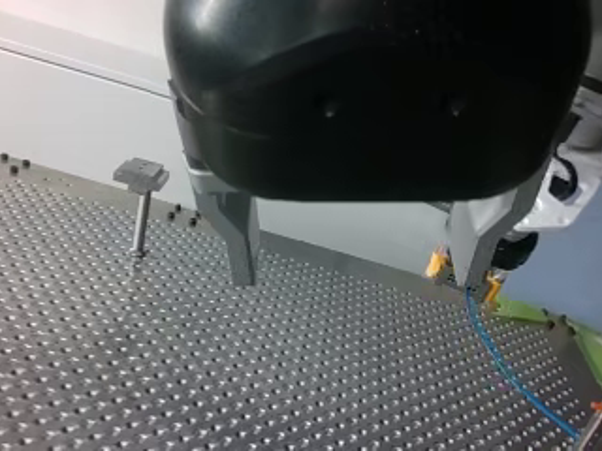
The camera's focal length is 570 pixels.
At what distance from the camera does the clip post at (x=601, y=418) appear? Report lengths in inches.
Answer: approx. 12.5 in
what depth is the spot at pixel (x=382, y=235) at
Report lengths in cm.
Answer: approx. 127.4 cm
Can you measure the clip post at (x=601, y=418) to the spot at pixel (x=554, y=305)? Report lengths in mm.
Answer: approx. 584 mm
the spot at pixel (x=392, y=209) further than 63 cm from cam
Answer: yes
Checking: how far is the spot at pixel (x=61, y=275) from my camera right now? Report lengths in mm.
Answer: approx. 580 mm
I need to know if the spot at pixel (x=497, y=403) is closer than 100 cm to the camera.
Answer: yes
